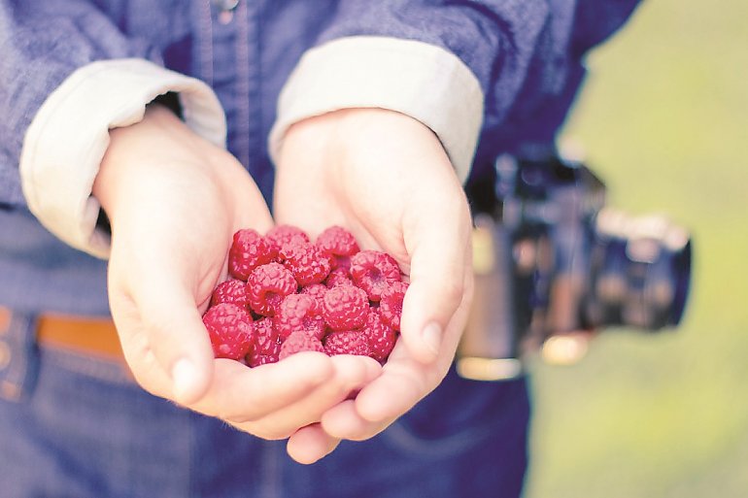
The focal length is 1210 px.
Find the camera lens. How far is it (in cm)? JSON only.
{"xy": [637, 272], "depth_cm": 63.9}
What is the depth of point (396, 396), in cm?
46.9
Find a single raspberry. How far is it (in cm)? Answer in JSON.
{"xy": [229, 330], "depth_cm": 51.7}
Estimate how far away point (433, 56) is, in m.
0.555
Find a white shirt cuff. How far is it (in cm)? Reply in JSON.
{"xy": [387, 88], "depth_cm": 55.0}
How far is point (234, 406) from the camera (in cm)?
46.3
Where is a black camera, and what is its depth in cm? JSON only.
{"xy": [561, 263], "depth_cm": 64.8}
